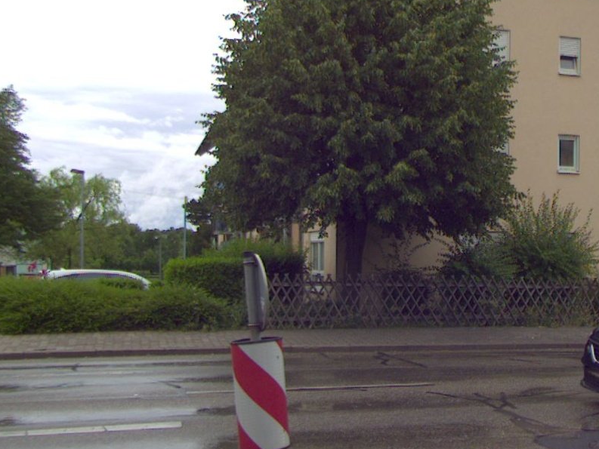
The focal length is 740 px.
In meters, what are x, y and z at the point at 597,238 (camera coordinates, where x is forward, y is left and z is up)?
(21.95, -9.09, -0.38)

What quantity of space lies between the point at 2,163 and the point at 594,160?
27.4m

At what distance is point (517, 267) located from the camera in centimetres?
1775

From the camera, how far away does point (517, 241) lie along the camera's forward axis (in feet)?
59.3

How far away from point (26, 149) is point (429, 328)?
3004 centimetres

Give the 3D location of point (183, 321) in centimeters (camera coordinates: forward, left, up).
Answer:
(1407, 214, -174)

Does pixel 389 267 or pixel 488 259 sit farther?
pixel 389 267

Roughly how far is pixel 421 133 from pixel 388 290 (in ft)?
16.8

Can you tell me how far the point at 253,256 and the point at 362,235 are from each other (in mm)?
4001

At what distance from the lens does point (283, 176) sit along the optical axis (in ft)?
46.4

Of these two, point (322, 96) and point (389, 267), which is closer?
point (322, 96)

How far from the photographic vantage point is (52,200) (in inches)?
1497

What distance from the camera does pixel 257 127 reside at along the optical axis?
15.1 metres

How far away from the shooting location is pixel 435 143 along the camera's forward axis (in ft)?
45.7

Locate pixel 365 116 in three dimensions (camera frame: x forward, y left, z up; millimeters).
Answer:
(13713, -1230, 1903)

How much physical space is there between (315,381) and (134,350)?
435 cm

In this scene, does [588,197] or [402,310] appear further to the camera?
[588,197]

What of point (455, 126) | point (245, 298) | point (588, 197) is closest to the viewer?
point (455, 126)

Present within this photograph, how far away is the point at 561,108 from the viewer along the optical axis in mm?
21266

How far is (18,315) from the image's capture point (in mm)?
13357

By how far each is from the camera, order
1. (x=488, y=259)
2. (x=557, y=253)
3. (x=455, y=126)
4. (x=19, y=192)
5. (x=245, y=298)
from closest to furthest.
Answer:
(x=455, y=126)
(x=245, y=298)
(x=488, y=259)
(x=557, y=253)
(x=19, y=192)

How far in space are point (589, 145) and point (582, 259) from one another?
512 cm

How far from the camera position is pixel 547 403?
1725 cm
